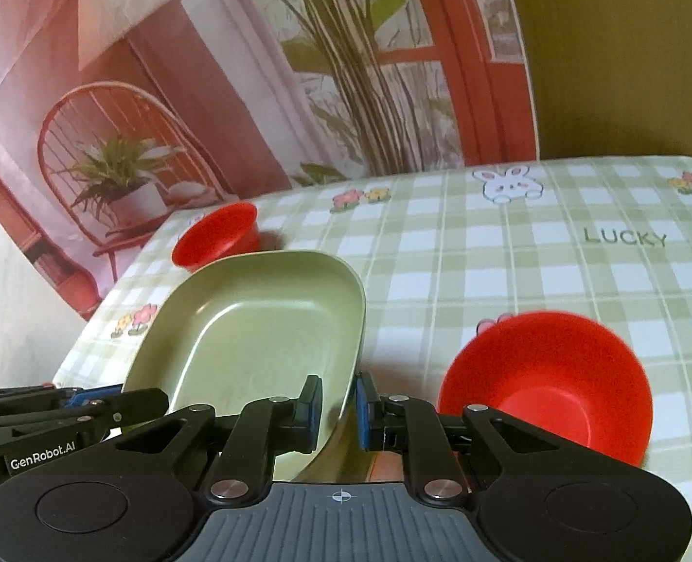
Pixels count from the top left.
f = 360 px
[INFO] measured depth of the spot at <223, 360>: 0.199 meters.
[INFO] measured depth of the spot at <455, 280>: 0.306 meters.
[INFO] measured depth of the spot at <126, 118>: 0.498 meters.
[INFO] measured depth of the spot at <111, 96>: 0.460 meters.
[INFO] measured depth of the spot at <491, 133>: 0.435 meters.
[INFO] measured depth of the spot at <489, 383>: 0.203 meters.
